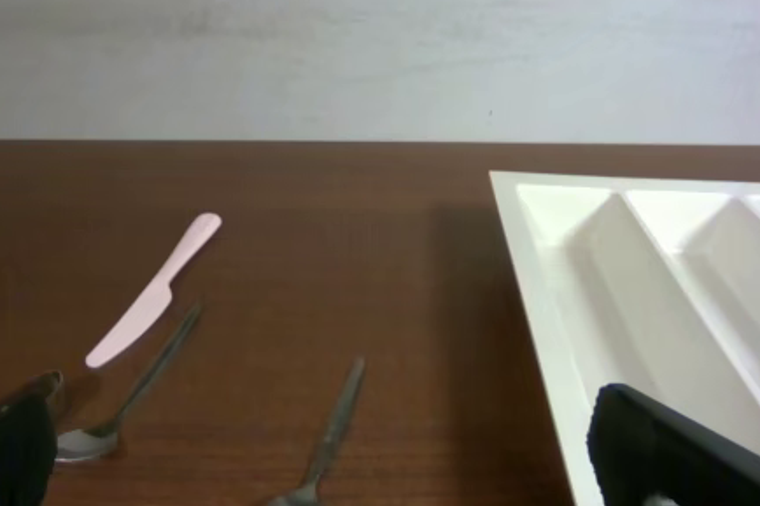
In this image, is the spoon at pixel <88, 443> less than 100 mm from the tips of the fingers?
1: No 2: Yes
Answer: 1
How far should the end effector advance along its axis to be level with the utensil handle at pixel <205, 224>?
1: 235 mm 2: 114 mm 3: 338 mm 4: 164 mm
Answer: 3
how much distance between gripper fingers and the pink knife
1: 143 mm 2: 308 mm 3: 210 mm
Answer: 2
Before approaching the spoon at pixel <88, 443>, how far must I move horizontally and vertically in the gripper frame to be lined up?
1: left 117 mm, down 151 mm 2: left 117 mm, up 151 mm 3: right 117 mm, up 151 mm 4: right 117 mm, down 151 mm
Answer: 1
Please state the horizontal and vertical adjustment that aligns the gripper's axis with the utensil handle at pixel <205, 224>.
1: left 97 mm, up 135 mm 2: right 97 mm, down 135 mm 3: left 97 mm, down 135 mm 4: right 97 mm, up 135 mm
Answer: 3
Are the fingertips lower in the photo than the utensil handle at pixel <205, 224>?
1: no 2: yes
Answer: 2
